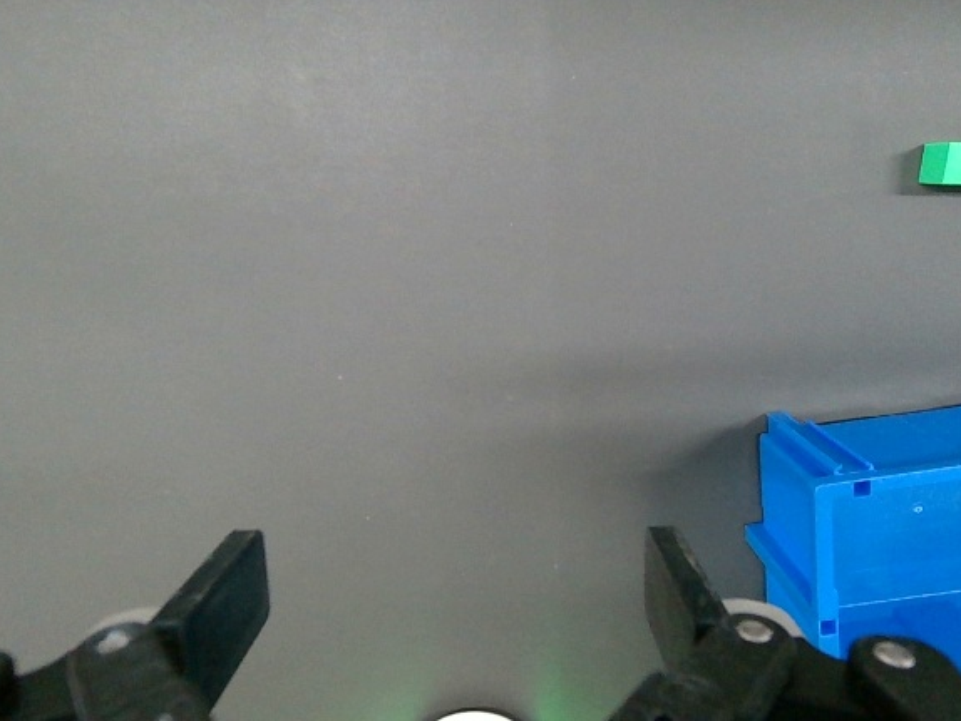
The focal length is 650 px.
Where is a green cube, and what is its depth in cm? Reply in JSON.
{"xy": [950, 161], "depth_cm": 54.3}
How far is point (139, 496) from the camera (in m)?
0.626
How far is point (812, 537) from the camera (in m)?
0.483
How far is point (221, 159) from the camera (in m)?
0.561
